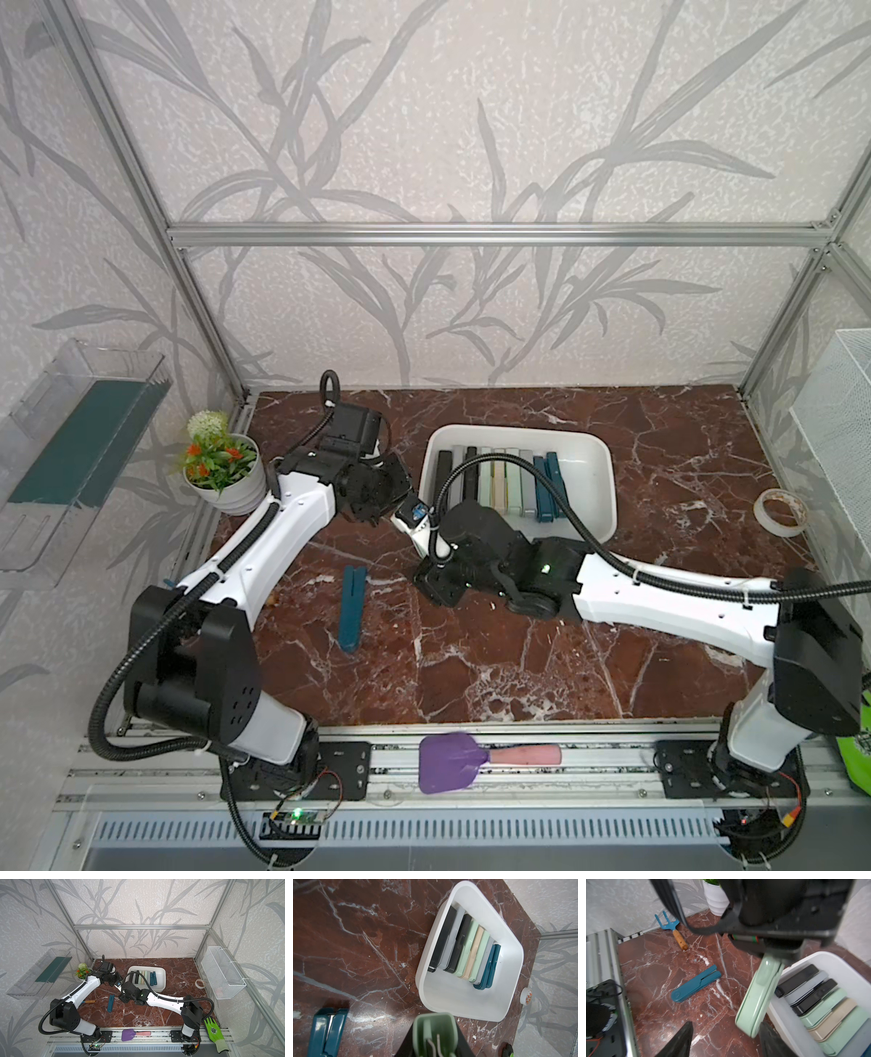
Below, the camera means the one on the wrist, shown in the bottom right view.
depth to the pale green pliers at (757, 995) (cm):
12.4
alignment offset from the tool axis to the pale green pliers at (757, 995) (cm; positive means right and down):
+3.9, -0.4
